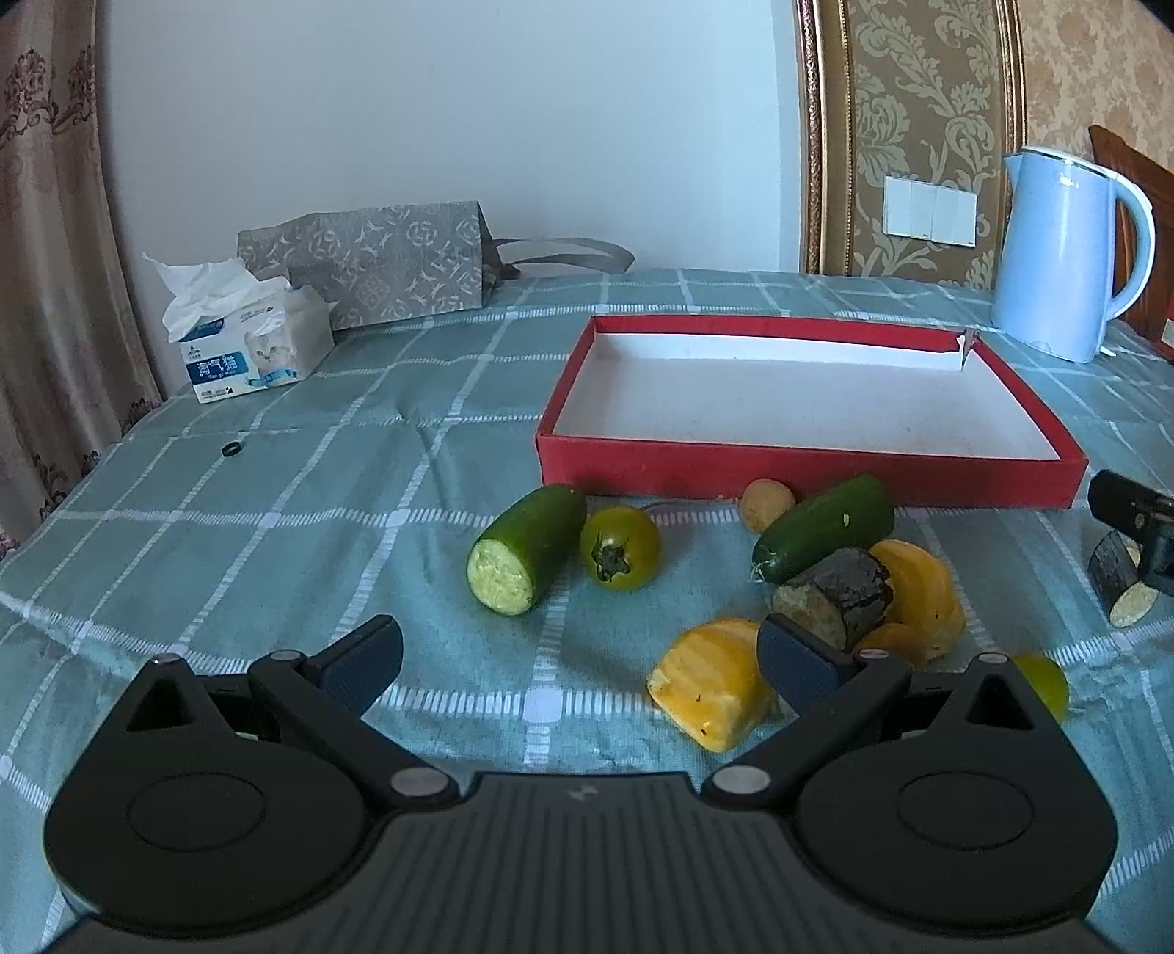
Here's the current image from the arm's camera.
Moving straight from the camera at a steady speed, which of the round green tomato at (621, 538) or the white tissue pack would be reached sooner?
the round green tomato
When rendering a z-buffer whose values increase with distance from the camera, which has the larger value, the round green tomato at (621, 538) or the white tissue pack?
the white tissue pack
Is the horizontal gap from the white tissue pack to the right edge bigger than half the image width?
yes
At the same distance, could all of the white tissue pack be captured in a frame sized to just contain the round green tomato at (621, 538)?
no
If the robot must push one through a tight opening, which is the safer choice, the white tissue pack or the round green tomato at (621, 538)?
the round green tomato
To get rid of the grey patterned paper bag at (393, 263) with a single half-width crop, which side should I cut away, left or right?
left
